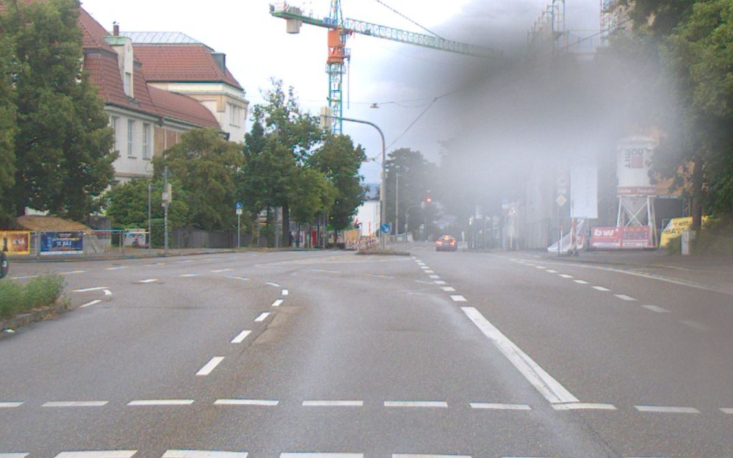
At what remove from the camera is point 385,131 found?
54.4 m

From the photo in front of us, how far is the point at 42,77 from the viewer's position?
59.2 meters

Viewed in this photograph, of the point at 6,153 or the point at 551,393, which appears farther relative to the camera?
the point at 6,153

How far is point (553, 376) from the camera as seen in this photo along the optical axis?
11441 millimetres

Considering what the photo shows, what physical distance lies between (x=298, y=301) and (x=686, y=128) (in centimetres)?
2184

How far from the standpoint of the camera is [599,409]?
952 centimetres

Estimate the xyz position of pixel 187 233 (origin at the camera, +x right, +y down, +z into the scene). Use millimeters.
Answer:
(-10753, 239, 71881)

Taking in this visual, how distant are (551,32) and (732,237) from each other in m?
31.9

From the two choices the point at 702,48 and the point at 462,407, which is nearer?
the point at 462,407

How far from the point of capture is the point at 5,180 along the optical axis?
169 feet

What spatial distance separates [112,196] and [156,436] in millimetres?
62166

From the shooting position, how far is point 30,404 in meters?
9.84

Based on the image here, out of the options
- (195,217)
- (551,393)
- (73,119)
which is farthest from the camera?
(195,217)

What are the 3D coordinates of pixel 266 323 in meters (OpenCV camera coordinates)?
(-1.42, 1.28, 16.94)

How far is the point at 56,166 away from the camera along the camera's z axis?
5886 cm

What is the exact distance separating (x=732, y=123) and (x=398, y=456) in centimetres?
3377

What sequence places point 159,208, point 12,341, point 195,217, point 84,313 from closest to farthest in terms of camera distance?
point 12,341, point 84,313, point 159,208, point 195,217

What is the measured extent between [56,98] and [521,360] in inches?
1951

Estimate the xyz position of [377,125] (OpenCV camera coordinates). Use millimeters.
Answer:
(483, -4501, 54185)

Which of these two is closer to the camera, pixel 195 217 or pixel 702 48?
pixel 702 48

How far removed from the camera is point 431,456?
24.6ft

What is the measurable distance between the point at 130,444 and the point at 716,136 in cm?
3415

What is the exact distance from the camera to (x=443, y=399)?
9958 mm
